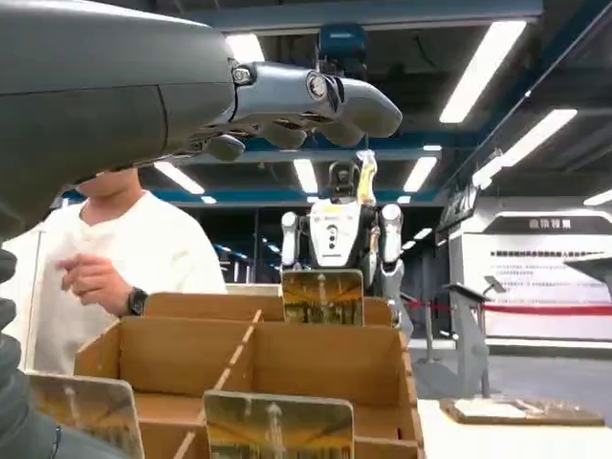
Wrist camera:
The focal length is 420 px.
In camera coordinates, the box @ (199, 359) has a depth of 28.1 cm.
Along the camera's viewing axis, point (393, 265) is 198.7 cm out.
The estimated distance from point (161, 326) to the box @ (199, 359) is 3.6 cm.
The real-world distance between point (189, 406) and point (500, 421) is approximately 36.0 cm.
